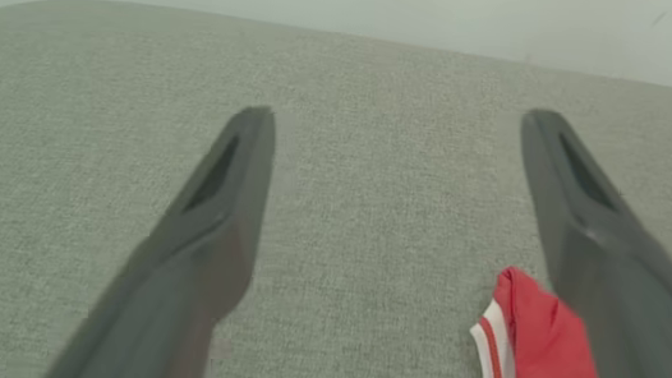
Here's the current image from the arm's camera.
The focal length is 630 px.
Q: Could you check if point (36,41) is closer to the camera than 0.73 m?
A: Yes
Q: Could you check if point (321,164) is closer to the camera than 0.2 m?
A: No
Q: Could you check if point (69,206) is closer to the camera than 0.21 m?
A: No
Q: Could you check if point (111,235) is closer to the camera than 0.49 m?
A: Yes
